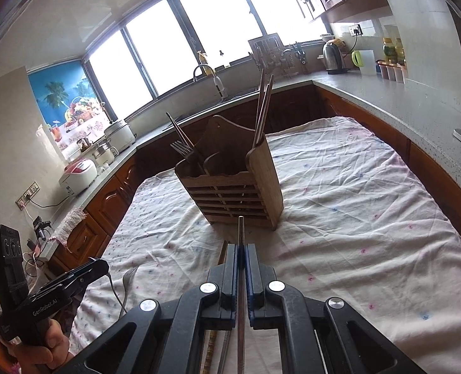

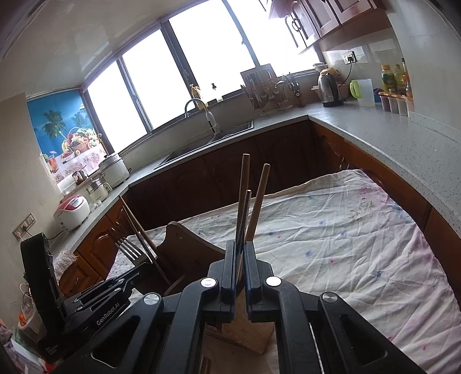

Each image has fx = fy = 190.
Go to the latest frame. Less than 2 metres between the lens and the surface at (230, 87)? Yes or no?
Yes.
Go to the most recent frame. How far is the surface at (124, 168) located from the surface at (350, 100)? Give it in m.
2.07
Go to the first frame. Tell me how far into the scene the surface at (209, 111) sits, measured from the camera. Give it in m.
1.25
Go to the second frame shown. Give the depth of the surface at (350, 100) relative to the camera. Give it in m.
1.00
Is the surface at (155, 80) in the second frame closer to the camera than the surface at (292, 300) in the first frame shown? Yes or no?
No.
